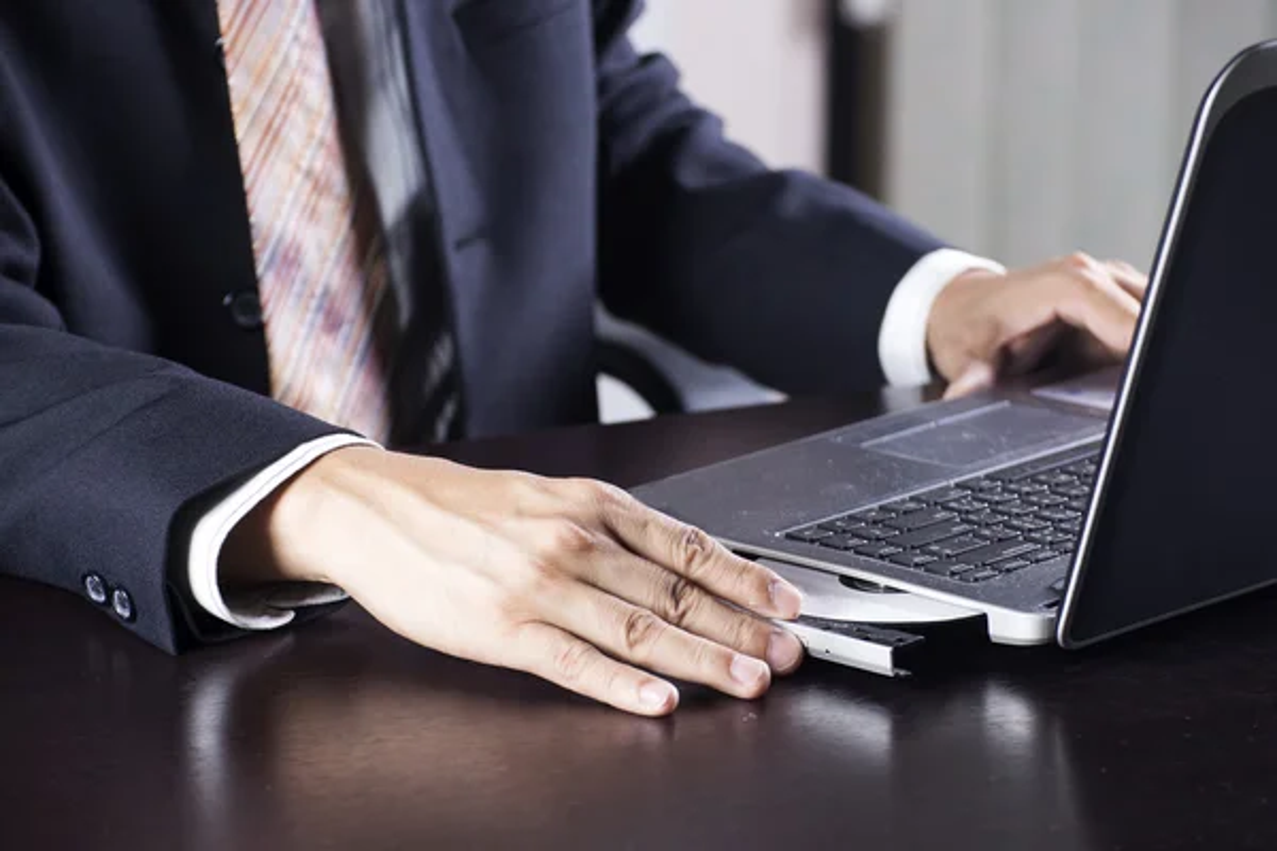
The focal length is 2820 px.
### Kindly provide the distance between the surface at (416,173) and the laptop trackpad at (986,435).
0.51 m

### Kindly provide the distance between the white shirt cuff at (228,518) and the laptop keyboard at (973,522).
0.32 m

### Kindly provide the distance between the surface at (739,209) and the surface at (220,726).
0.83 m

